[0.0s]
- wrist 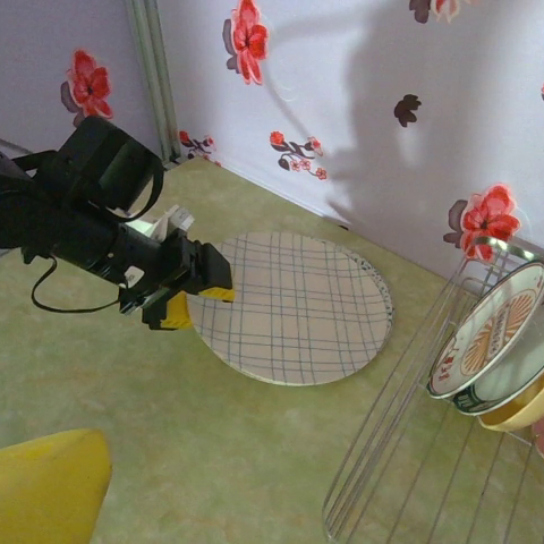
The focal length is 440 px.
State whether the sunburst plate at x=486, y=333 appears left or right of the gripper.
Right.
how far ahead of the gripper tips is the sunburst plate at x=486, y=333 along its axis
337 mm.
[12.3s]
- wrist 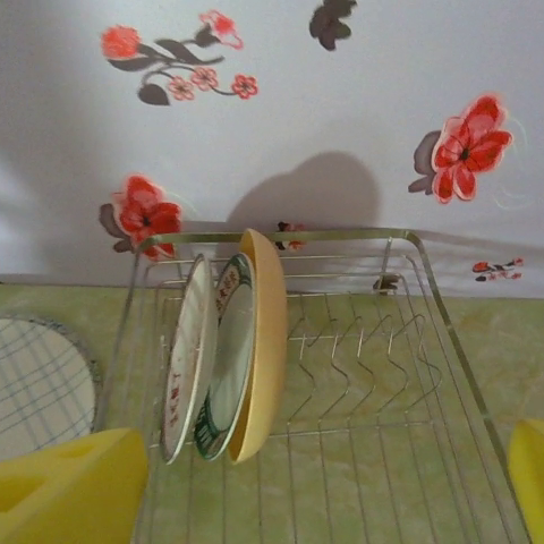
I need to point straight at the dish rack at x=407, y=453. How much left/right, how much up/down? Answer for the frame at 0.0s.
Right: 90 mm, down: 294 mm.
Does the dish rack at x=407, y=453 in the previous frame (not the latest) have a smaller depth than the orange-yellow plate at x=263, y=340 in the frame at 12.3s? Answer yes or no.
No.
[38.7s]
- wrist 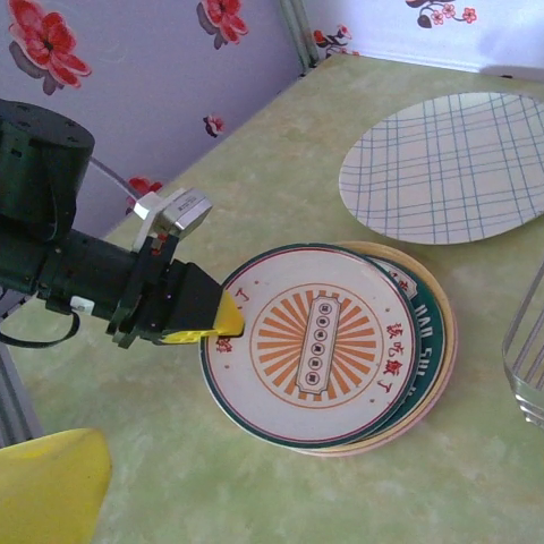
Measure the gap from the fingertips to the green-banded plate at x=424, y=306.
300 mm.
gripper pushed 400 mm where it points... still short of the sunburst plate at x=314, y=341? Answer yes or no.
No.
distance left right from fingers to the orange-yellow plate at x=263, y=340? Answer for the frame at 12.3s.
Left: 39 mm.
